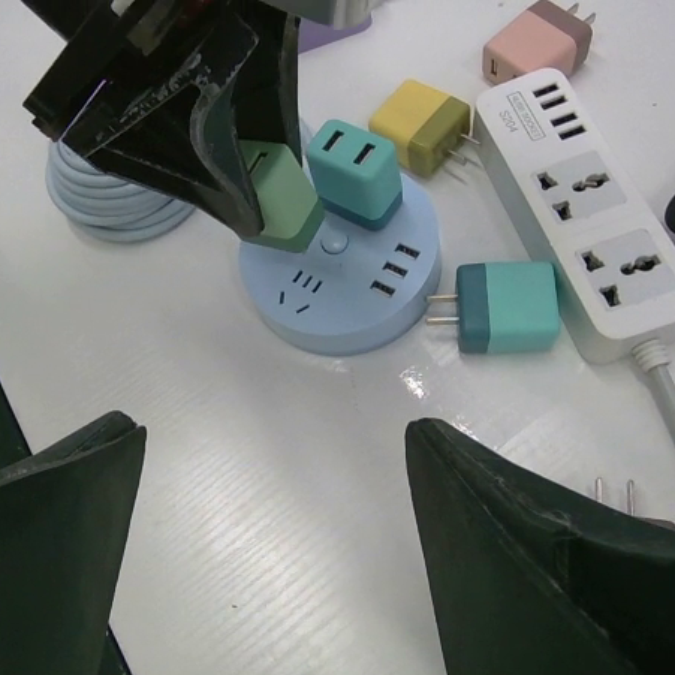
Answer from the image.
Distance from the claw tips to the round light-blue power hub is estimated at 15.9 cm.
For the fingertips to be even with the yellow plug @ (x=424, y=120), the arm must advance 22.8 cm.
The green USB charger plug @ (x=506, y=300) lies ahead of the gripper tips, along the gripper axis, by 11.8 cm.
